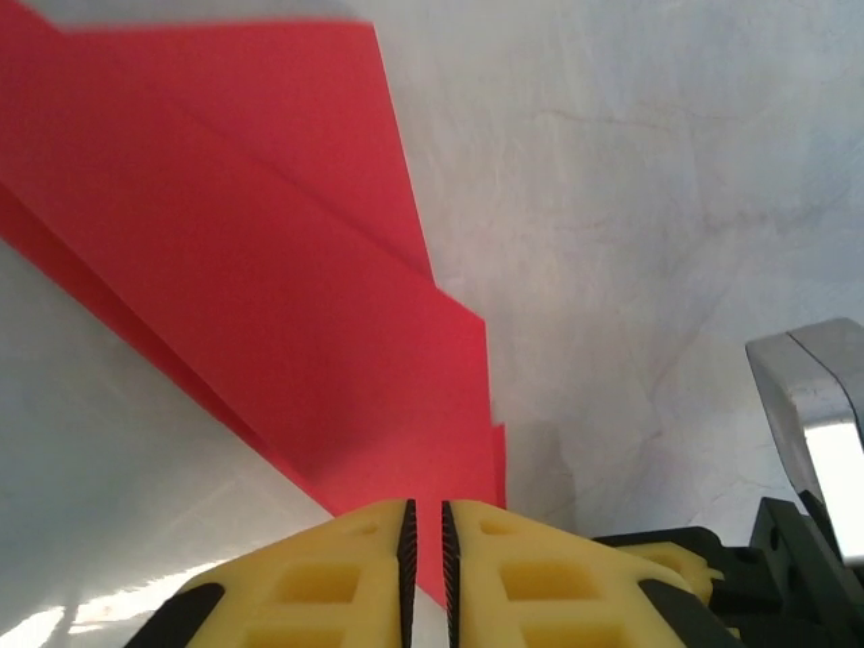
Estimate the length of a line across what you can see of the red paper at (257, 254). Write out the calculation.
Real size: about 4.0 cm
Edge pixels: (177, 353), (306, 195)
Apparent size = sqrt((306 - 177)^2 + (353 - 195)^2) = 204 px
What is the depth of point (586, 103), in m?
0.15
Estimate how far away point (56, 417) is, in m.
0.09
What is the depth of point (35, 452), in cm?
8.7
